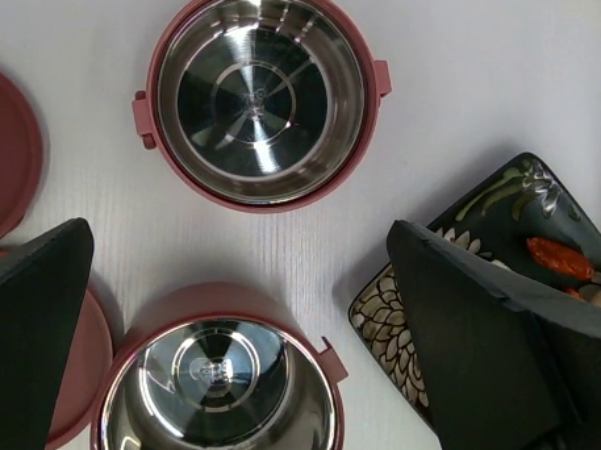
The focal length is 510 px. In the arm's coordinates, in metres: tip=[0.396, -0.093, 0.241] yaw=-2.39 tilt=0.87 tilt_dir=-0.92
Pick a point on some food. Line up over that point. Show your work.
Food: at (556, 257)
Going straight down, the gripper lands at: (213, 201)
Gap right in the image ≈ 0.261 m
Gap up in the image ≈ -0.043 m
Image right, in the arm's axes = (cos(yaw), sin(yaw)) = (cos(-2.39), sin(-2.39)) = (-0.731, -0.683)
Image up, in the arm's axes = (-sin(yaw), cos(yaw)) = (0.683, -0.731)
Move = gap right × image right + gap up × image up = 0.261 × (-0.731, -0.683) + (-0.043) × (0.683, -0.731) = (-0.220, -0.147) m
Goal = tip + move = (0.396, -0.093) + (-0.220, -0.147) = (0.176, -0.240) m
Length of the move = √((-0.220)² + (-0.147)²) = 0.265 m
Lined up before moving (within 0.02 m)? 0.265 ≥ 0.02, so no
